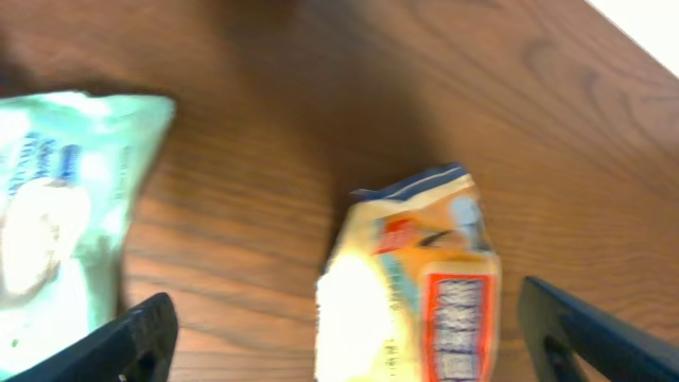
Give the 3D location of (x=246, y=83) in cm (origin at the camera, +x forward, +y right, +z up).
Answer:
(19.4, -5.1, 6.0)

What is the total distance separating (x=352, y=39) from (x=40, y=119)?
17.2 centimetres

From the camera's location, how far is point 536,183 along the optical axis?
0.32 m

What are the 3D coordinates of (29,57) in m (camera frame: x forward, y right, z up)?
(0.150, -0.135, 0.058)

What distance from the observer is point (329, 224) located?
21.8 cm

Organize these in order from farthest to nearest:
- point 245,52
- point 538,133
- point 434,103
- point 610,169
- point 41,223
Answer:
point 610,169 > point 538,133 > point 434,103 > point 245,52 > point 41,223

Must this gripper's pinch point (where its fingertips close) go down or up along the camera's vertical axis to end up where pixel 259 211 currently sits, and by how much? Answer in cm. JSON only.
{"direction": "up", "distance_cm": 2.2}

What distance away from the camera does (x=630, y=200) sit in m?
0.40

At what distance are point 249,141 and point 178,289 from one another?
0.09 m

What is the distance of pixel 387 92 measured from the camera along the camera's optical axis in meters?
0.24

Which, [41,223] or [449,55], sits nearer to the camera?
[41,223]

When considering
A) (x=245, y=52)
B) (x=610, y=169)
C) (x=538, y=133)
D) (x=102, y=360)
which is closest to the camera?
(x=102, y=360)

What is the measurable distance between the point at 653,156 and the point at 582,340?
503mm

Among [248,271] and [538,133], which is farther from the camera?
[538,133]

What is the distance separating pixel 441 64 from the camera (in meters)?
0.26

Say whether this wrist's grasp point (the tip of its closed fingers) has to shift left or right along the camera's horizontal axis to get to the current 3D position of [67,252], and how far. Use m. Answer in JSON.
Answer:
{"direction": "left", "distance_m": 0.101}

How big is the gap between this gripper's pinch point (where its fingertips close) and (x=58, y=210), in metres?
0.11

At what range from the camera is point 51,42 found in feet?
0.50

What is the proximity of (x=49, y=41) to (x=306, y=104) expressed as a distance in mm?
125

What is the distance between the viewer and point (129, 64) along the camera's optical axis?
16.8 cm

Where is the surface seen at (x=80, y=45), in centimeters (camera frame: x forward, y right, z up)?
(15.8, -11.9, 6.7)

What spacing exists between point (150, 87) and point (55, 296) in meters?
0.10

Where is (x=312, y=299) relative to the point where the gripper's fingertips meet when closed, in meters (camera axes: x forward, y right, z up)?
(0.118, -0.015, -0.033)

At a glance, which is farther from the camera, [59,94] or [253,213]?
[253,213]

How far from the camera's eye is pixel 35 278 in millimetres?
122

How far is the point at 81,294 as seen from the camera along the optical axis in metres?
0.14

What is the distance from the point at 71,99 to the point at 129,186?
42 millimetres
